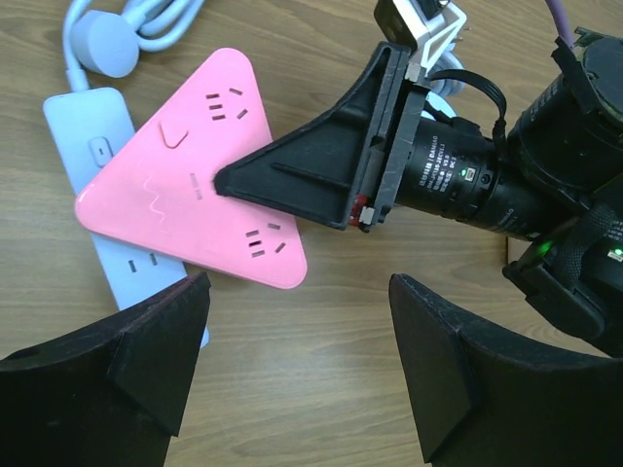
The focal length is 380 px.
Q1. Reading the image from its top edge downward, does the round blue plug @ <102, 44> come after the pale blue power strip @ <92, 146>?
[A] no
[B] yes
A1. A

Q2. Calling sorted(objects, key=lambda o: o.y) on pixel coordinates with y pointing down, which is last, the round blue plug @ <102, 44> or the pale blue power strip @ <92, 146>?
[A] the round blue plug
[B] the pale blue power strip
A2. B

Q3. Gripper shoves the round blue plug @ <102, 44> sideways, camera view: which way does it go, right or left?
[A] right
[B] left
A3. B

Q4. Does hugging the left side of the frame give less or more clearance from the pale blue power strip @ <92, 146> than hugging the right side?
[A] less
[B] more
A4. A

